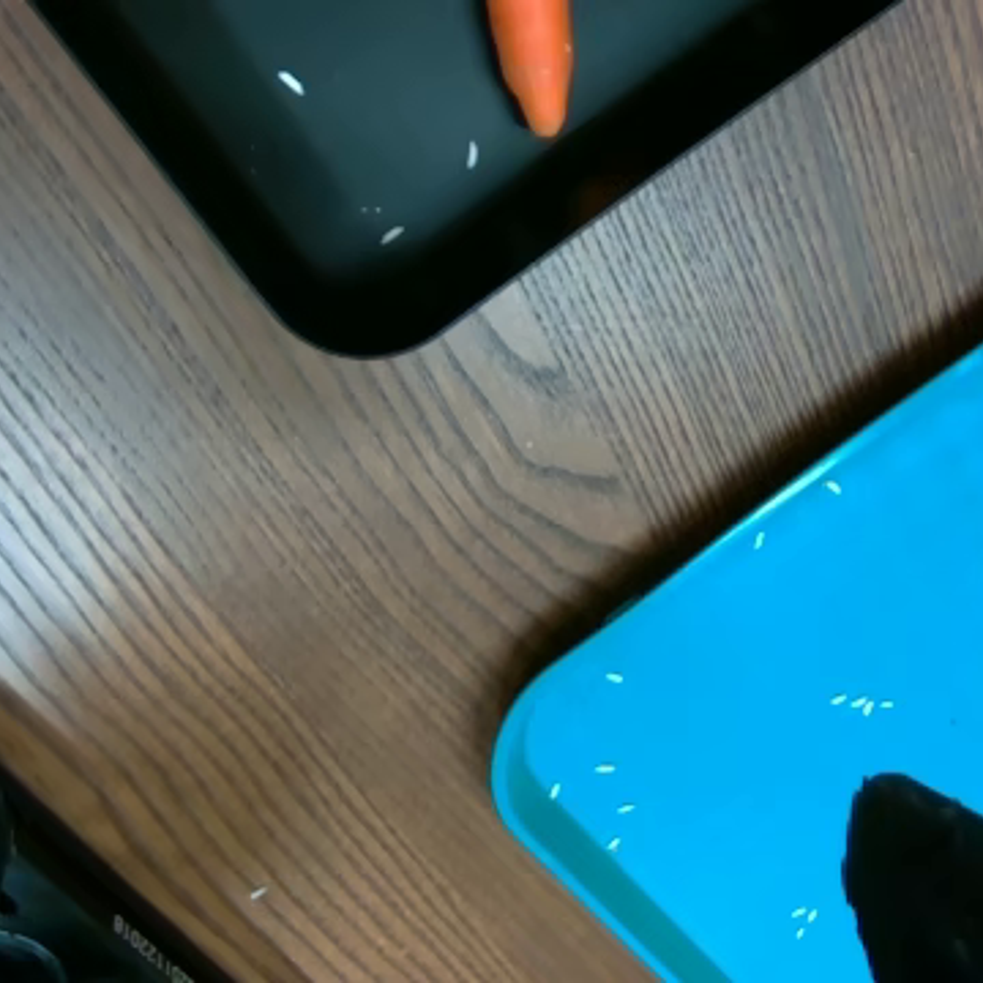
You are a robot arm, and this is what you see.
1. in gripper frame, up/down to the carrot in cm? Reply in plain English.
You need 7.6 cm up.
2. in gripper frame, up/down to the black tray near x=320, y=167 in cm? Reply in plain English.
You need 4.9 cm up.
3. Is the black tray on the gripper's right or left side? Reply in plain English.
Confirmed: left.
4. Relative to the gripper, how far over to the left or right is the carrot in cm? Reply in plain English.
Estimate: 2.3 cm right.
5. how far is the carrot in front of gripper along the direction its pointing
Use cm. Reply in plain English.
That'd be 14.4 cm.
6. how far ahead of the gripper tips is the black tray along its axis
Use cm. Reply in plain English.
15.3 cm along the approach axis.
